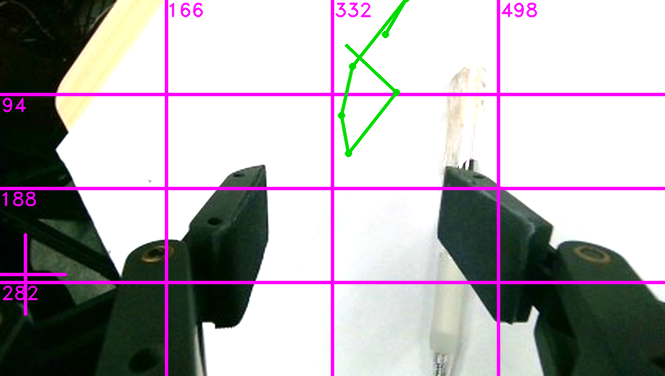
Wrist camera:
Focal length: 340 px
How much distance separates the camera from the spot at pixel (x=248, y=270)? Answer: Roughly 9 centimetres
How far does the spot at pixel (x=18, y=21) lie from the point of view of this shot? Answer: Roughly 123 centimetres
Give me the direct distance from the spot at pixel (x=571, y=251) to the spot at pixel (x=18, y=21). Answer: Roughly 177 centimetres
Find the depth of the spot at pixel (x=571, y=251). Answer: Roughly 7 centimetres
